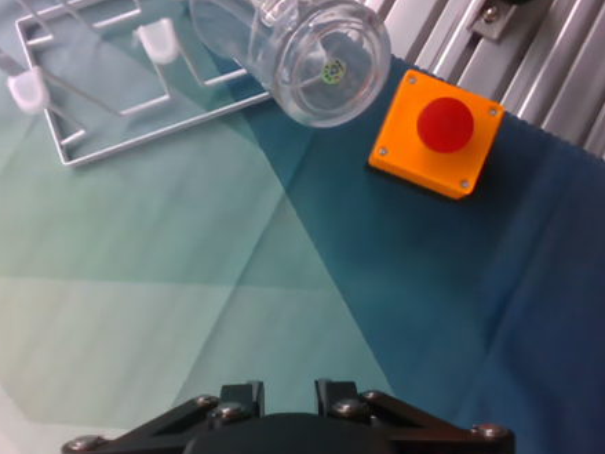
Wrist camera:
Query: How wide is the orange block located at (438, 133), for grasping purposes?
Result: 3.1 inches
